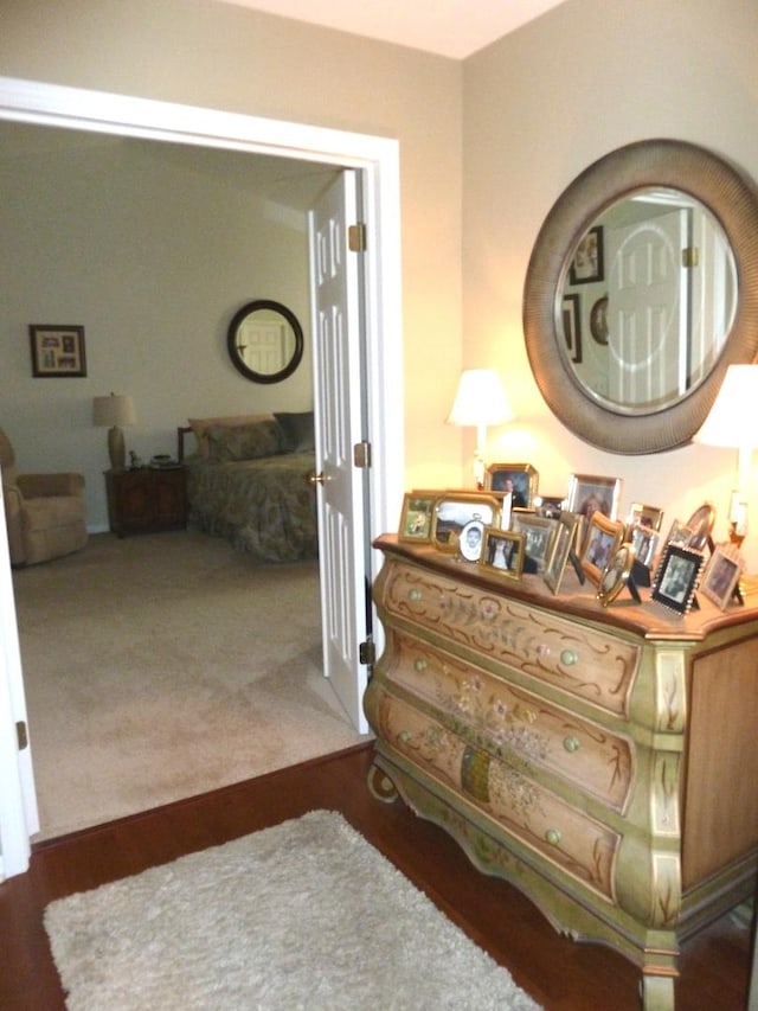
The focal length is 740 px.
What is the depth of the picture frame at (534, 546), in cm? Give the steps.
Edge pixels: (531, 511), (531, 573)
Physical size ≈ 16.0 cm
Apparent size = 573 − 511 = 62 px
Depth = focal length × physical size / apparent size = 740 × 16.0 / 62 = 191.0 cm
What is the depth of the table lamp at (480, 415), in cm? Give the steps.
Edge pixels: (501, 381), (473, 479)
Physical size ≈ 32.4 cm
Apparent size = √((501 − 473)² + (479 − 381)²) = 102 px
Depth = focal length × physical size / apparent size = 740 × 32.4 / 102 = 235.1 cm
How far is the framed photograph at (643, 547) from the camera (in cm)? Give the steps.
Edge pixels: (646, 526), (646, 567)
Physical size ≈ 9.6 cm
Apparent size = 567 − 526 = 41 px
Depth = focal length × physical size / apparent size = 740 × 9.6 / 41 = 173.3 cm
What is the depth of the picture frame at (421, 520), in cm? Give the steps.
Edge pixels: (422, 490), (412, 543)
Physical size ≈ 16.5 cm
Apparent size = √((422 − 412)² + (543 − 490)²) = 54 px
Depth = focal length × physical size / apparent size = 740 × 16.5 / 54 = 226.1 cm
